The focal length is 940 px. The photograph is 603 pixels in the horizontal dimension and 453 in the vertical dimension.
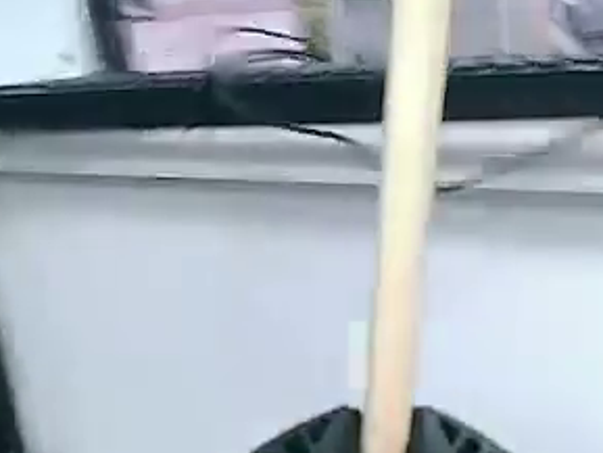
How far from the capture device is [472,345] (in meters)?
0.470

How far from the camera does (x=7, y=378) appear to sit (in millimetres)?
742

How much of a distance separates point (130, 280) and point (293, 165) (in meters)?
0.193

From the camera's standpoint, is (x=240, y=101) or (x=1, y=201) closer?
(x=240, y=101)

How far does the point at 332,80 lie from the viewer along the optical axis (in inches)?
17.52

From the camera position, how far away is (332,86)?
445mm

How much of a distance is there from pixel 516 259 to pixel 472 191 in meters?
0.039

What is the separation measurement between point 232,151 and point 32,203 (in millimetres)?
221

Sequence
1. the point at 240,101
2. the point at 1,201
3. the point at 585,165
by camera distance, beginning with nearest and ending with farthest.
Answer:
the point at 585,165 < the point at 240,101 < the point at 1,201

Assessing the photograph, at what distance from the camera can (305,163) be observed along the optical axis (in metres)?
0.468

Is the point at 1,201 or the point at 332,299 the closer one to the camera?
the point at 332,299

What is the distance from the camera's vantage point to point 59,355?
697mm

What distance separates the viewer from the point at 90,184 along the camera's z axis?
24.40 inches

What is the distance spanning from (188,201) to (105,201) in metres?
0.072

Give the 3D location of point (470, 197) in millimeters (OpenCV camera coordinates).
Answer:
(81, -14, 447)

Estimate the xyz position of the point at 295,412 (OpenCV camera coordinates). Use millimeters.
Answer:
(-4, 111, 565)

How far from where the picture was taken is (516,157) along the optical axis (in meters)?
0.394

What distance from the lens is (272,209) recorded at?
0.530 meters

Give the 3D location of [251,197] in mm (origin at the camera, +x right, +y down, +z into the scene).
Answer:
(-28, -16, 537)

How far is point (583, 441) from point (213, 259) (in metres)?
0.243

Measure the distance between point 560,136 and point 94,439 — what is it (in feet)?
1.485

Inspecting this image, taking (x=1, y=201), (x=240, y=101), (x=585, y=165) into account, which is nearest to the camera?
(x=585, y=165)
